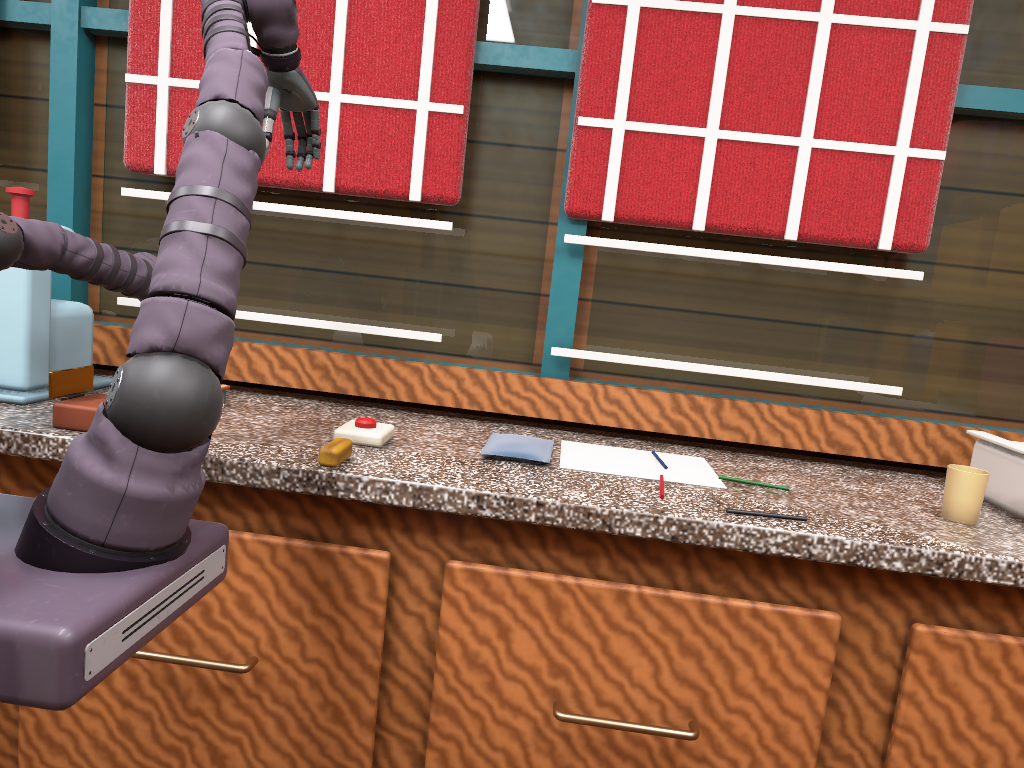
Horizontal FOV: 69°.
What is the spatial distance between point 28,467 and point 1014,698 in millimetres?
1815

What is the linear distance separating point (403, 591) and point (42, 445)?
693 mm

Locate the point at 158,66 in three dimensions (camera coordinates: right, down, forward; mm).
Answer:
(-850, -763, 1785)

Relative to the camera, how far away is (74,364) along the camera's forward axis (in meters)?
1.683

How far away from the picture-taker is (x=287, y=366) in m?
1.877

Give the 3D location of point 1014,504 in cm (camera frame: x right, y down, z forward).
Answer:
(99.9, 24.0, 147.6)

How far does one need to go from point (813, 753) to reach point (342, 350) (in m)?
1.378

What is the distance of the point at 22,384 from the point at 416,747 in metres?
1.080

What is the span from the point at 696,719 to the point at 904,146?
1.309 metres

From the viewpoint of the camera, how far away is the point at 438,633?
1.350 meters

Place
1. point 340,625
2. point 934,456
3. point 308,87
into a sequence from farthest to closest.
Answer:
point 934,456, point 340,625, point 308,87

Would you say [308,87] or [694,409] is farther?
[694,409]

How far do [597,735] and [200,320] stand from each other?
1017mm

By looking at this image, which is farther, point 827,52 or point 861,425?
point 861,425

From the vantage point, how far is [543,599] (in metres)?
1.320

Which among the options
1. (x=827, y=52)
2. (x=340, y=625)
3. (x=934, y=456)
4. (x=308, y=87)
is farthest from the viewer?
(x=934, y=456)

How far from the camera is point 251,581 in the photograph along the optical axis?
1.360 meters

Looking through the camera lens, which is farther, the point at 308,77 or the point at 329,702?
the point at 308,77

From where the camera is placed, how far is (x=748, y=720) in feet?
4.323

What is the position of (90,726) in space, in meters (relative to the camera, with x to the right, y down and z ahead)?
(-0.810, 0.658, 1.426)

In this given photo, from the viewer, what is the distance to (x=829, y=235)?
5.633 feet

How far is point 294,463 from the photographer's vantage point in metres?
1.305

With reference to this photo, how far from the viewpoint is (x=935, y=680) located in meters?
1.281
